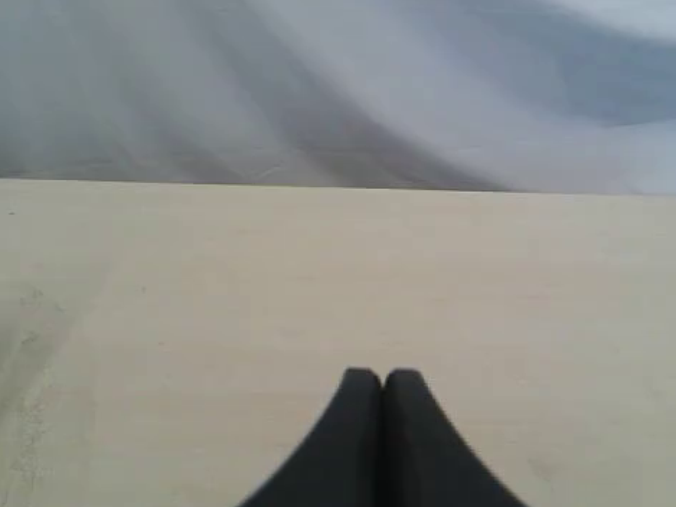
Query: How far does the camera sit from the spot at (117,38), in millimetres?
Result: 1085 millimetres or so.
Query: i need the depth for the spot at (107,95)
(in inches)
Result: 44.6 inches, roughly.
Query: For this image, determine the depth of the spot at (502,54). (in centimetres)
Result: It's 112.6 centimetres away.
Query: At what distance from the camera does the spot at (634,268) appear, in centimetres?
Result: Approximately 57.6 centimetres.
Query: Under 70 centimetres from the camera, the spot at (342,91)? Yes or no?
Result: no
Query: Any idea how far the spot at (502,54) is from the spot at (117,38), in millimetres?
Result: It's about 595 millimetres.
